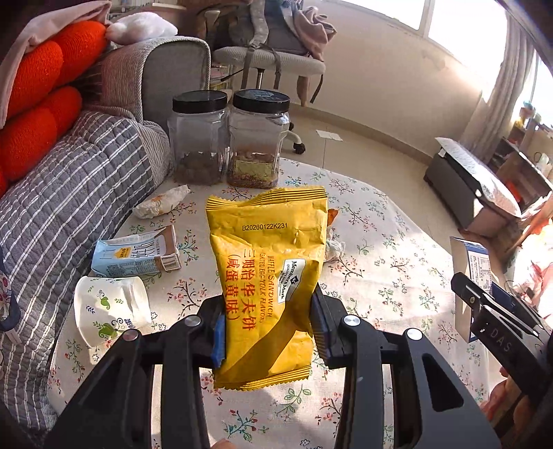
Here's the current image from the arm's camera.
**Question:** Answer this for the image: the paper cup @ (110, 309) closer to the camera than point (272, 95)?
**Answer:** Yep.

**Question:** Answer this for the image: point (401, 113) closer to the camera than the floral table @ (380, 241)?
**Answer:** Nope.

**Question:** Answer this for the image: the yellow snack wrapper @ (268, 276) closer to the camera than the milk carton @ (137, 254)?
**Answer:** Yep.

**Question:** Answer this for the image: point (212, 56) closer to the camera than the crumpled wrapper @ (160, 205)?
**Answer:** Nope.

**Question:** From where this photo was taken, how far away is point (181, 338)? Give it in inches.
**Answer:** 2.6 in.

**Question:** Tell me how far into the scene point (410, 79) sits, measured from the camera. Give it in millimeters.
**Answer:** 1089 mm.

